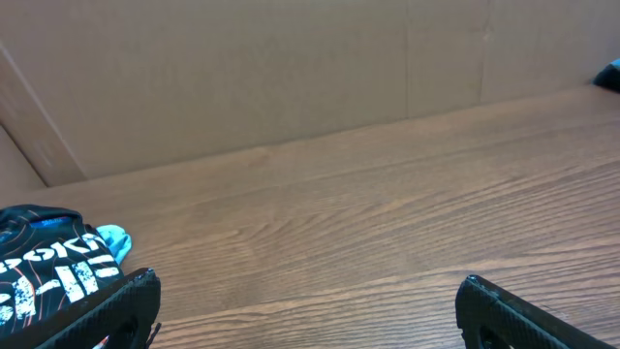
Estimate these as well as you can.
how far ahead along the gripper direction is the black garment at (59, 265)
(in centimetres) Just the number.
16.4

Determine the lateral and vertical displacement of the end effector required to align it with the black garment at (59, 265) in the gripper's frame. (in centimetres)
left 24.6; down 14.1

